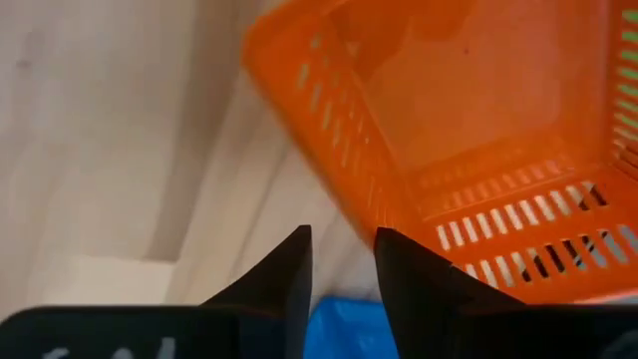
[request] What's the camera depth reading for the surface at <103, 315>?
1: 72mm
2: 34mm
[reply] 2
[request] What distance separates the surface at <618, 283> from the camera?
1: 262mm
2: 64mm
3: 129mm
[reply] 3
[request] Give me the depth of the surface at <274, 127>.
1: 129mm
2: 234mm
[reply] 1
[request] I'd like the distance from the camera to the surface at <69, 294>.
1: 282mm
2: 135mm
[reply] 2
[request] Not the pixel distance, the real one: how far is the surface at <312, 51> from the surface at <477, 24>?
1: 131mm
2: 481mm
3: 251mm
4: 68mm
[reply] 4
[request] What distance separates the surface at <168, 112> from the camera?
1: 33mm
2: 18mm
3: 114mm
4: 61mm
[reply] 3
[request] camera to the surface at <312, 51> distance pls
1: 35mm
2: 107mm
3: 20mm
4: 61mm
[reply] 2
